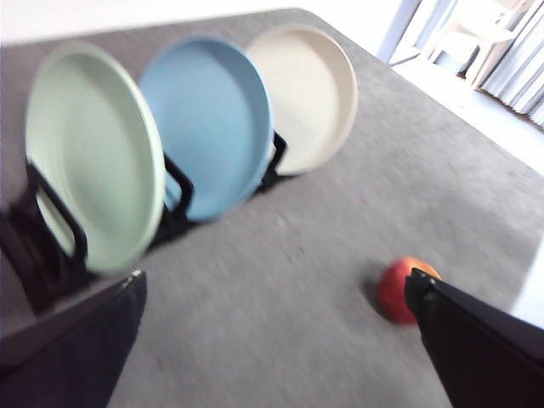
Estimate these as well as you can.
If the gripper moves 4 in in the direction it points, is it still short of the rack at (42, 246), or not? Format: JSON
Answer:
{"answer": true}
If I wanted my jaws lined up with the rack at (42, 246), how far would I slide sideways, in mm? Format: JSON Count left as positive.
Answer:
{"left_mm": 235}
